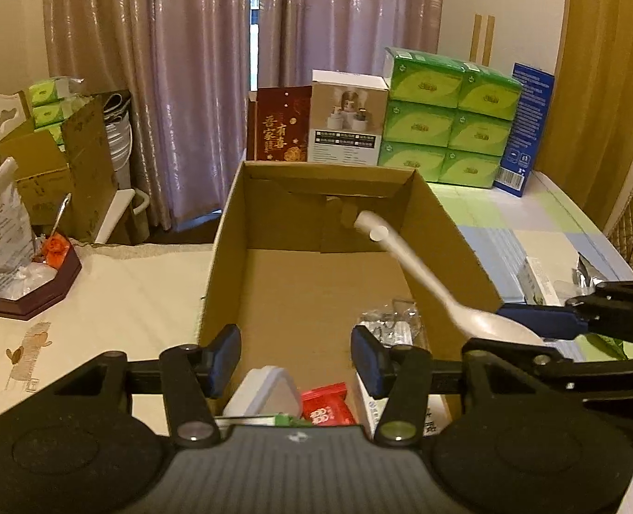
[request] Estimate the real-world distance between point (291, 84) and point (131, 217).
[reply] 0.88 meters
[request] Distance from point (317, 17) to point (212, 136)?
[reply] 0.74 meters
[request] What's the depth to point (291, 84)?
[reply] 1.36 meters
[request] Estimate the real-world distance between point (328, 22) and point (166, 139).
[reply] 0.91 meters
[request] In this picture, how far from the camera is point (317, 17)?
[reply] 1.20 meters
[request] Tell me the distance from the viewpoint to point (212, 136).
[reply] 1.53 meters
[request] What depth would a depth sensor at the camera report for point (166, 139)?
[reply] 1.44 meters
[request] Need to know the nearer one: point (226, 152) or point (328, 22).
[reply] point (328, 22)
